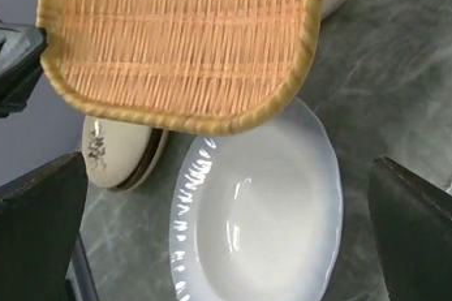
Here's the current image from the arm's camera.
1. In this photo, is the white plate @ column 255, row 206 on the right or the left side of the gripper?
right
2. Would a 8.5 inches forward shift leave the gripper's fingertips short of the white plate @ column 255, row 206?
no
